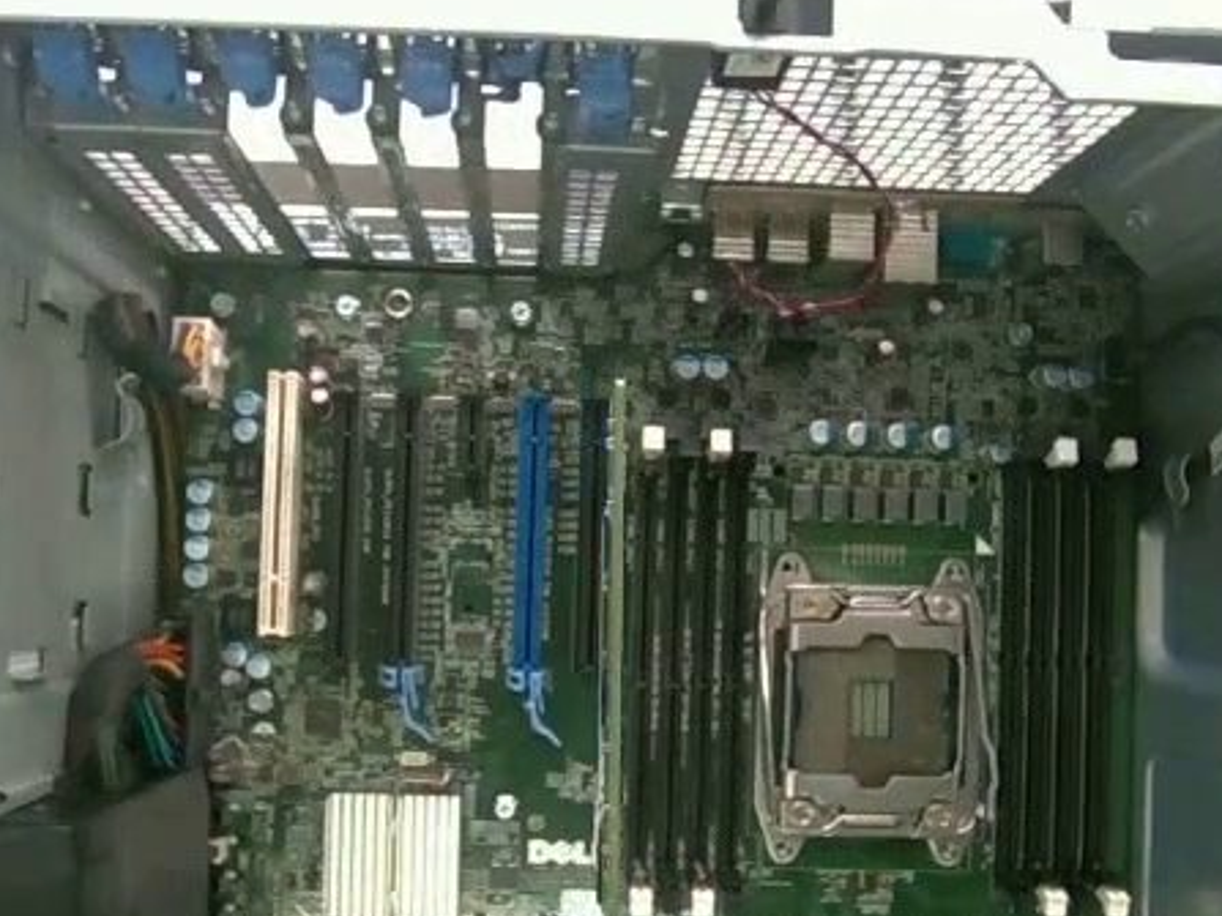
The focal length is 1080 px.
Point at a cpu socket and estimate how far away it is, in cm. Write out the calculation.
Position in the image: (876, 747)
Edges: (871, 835), (878, 586)
Apparent size = √((878 - 871)² + (835 - 586)²) = 249 px
True size ≈ 8.3 cm
Distance from the camera = focal length · true size / apparent size = 1080 · 8.3 / 249 = 36.0 cm
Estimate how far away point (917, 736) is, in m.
0.359
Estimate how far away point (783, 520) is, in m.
0.362
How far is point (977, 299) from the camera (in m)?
0.367
